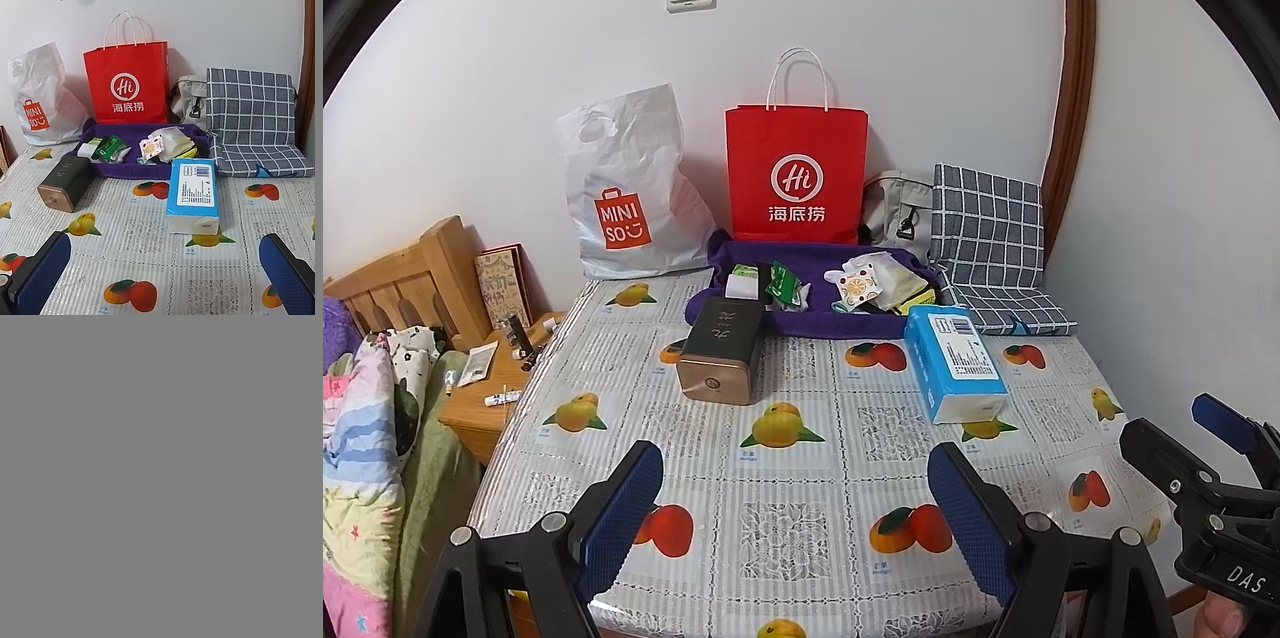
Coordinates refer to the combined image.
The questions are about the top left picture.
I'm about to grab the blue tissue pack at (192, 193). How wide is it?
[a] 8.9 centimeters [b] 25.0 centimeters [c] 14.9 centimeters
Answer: [a]
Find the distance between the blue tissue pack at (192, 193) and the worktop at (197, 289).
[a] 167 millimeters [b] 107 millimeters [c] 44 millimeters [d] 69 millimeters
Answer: [a]
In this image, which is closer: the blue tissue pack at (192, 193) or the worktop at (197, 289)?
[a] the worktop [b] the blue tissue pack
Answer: [a]
